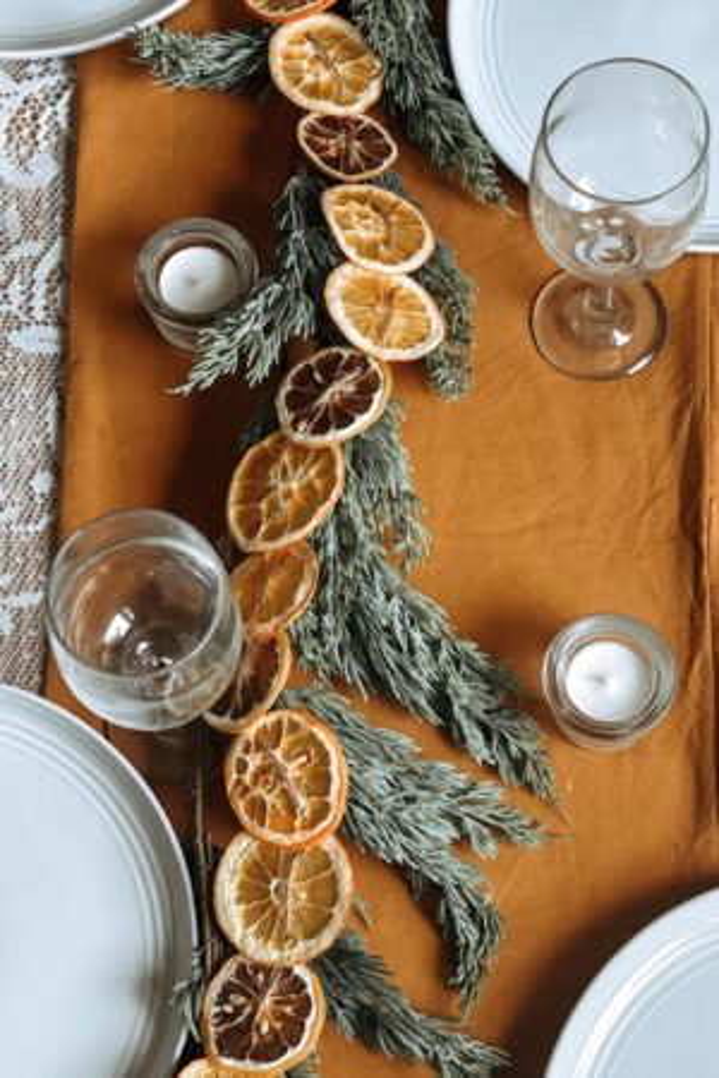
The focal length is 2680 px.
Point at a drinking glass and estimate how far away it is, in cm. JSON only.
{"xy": [614, 212], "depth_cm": 117.0}
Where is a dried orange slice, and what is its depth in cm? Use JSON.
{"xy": [286, 779], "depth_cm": 115.2}
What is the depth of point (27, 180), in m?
1.30
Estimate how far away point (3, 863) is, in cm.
116.0
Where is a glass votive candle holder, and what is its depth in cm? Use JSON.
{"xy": [607, 681], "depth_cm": 119.0}
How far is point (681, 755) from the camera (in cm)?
118.1
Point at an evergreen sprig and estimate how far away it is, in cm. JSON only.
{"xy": [408, 626], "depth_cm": 119.6}
